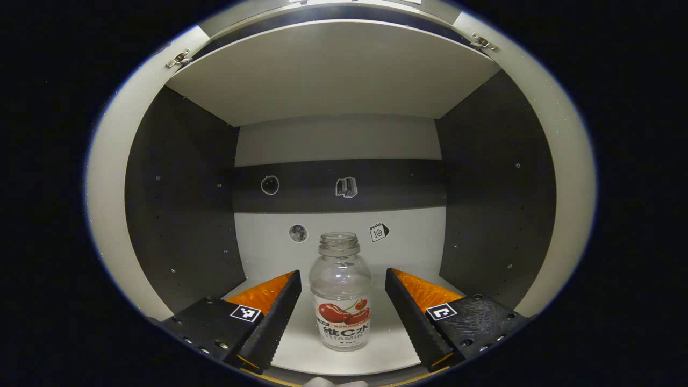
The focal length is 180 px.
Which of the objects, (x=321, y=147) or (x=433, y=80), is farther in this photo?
(x=321, y=147)

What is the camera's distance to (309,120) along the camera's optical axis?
0.328 metres

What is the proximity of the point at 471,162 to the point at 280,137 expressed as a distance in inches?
14.73

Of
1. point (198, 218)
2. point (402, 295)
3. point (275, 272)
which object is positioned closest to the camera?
point (402, 295)

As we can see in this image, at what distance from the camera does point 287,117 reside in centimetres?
32.0

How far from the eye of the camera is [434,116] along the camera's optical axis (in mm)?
310

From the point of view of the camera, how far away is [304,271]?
32.6cm

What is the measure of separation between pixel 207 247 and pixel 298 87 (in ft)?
1.147

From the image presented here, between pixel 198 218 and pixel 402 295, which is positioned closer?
pixel 402 295

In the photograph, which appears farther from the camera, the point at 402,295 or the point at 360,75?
the point at 360,75

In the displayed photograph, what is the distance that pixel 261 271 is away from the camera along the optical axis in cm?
32.6

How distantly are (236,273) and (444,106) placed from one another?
0.606 m

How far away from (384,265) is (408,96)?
38.0cm

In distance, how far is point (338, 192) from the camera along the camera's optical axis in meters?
0.326

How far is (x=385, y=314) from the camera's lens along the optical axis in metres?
0.229

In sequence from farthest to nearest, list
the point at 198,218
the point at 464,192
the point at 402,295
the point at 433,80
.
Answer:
the point at 464,192 > the point at 198,218 > the point at 433,80 > the point at 402,295

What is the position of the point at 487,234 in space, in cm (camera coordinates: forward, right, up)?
(19.2, 22.6, -6.9)

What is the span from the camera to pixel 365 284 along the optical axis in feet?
0.440

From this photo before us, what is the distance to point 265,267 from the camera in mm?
326

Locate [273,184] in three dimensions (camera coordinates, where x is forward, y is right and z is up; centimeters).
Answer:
(32.5, -14.0, 2.5)

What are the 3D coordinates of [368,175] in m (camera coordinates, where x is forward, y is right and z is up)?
(0.328, 0.049, 0.044)

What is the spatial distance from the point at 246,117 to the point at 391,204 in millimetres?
366

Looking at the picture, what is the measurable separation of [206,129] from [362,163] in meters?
0.318
